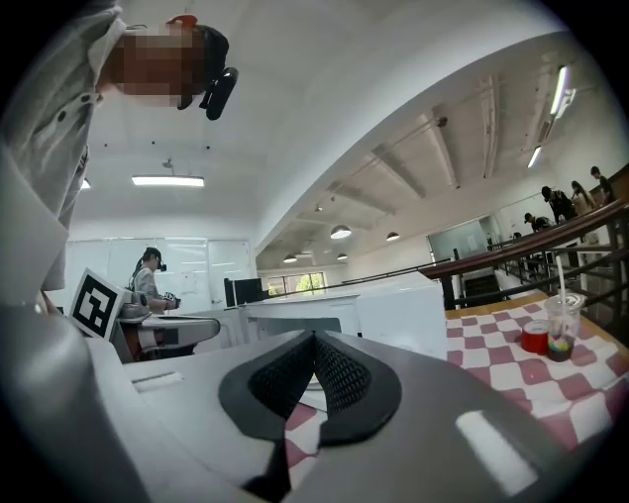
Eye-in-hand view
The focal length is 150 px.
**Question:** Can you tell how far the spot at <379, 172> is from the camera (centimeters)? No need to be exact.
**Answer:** 296 cm

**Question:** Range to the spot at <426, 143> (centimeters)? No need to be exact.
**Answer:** 215 cm

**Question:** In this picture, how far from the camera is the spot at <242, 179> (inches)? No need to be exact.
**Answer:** 114 in

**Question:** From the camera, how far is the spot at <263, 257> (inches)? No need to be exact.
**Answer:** 189 in

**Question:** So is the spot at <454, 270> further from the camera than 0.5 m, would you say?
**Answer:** Yes

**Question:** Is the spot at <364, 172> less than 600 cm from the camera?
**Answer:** Yes

